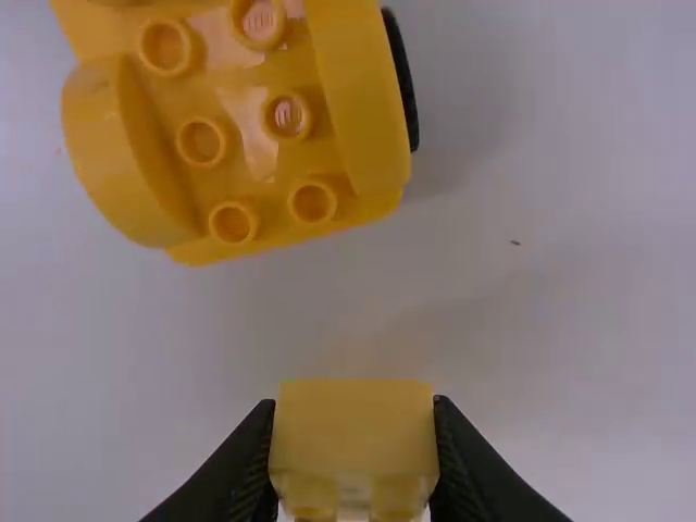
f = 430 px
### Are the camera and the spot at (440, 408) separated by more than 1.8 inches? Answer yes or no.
Yes

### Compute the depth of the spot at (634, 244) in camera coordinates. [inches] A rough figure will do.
About 4 inches

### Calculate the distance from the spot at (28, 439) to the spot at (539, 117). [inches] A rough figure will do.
About 7 inches

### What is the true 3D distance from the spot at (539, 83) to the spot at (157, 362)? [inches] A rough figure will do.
About 5 inches

